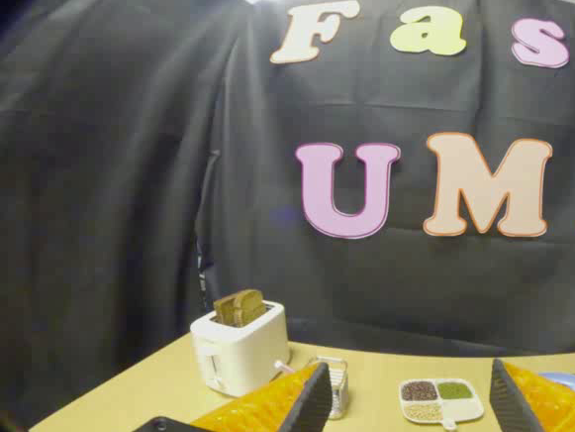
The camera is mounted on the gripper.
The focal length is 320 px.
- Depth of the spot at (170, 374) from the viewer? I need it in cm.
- About 62.8 centimetres
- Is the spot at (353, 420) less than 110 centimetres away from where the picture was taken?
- Yep
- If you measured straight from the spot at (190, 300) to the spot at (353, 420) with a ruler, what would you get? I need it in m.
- About 0.696 metres
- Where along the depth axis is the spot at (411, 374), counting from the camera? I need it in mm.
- About 586 millimetres
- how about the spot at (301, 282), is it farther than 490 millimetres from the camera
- Yep
